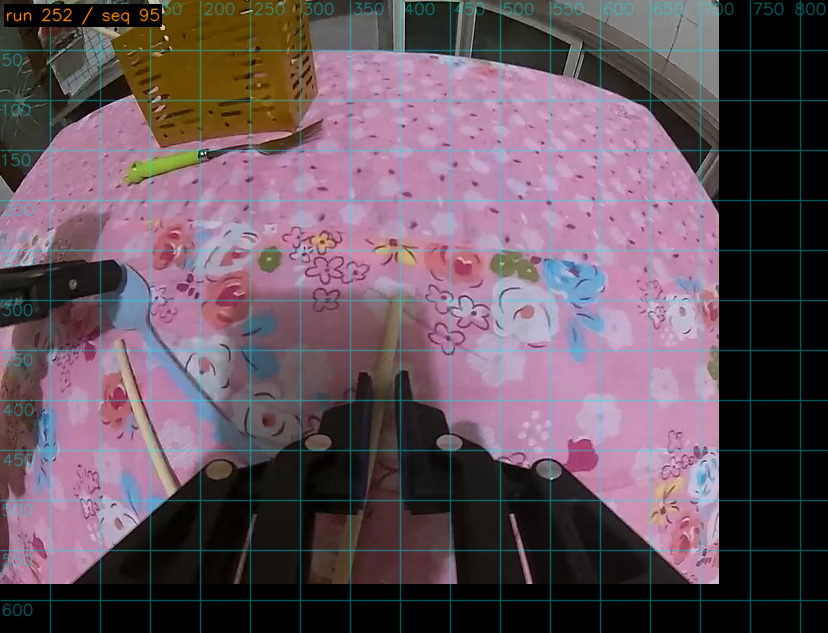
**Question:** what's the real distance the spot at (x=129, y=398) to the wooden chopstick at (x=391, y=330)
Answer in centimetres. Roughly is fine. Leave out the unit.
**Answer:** 14

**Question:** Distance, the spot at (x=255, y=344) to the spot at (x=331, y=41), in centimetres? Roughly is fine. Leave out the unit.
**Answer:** 119

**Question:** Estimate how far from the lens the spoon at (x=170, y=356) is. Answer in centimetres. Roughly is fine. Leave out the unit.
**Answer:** 15

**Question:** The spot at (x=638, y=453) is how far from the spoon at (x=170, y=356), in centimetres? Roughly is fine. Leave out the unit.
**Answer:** 24

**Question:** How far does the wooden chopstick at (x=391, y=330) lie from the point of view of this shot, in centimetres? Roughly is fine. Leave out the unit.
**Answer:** 14

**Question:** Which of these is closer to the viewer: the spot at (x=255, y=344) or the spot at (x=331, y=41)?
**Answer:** spot at (x=255, y=344)

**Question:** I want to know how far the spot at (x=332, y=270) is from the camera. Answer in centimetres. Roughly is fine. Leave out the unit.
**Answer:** 16

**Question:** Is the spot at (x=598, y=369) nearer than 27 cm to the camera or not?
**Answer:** Yep

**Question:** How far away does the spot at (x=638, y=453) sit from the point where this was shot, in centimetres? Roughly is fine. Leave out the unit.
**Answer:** 10

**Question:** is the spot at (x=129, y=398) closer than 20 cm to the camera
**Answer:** Yep

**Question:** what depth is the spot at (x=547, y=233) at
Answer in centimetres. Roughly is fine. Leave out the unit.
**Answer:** 16

